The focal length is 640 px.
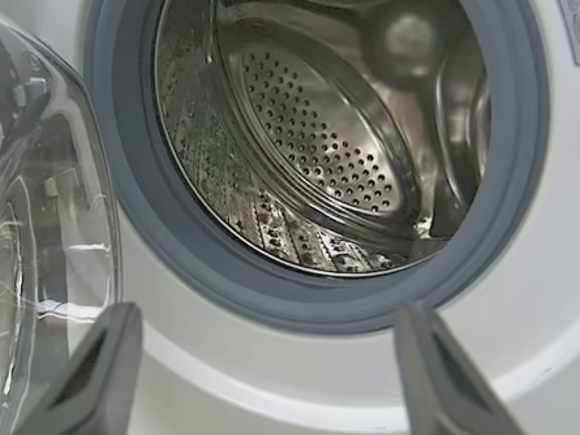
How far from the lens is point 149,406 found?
2.001 feet

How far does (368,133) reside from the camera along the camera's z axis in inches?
33.12

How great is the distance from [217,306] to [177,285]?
0.132 feet

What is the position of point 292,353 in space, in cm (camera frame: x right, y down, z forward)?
(0.1, 11.4, 53.4)

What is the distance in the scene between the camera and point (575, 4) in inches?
14.32

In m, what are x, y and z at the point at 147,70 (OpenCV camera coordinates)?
(-0.118, -0.120, 0.543)

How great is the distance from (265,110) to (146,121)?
0.348 m

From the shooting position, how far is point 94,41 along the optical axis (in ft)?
1.640

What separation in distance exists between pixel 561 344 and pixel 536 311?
26 mm

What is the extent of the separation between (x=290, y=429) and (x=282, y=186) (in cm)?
42.4

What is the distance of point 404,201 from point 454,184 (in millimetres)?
67

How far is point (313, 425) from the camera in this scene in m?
0.533

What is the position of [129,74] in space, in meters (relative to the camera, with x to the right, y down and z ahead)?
(-0.130, -0.114, 0.531)

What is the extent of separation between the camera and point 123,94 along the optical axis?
0.527 meters

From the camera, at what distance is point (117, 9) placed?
483 millimetres

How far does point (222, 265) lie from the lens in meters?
0.558

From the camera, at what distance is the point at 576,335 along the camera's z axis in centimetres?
42.2
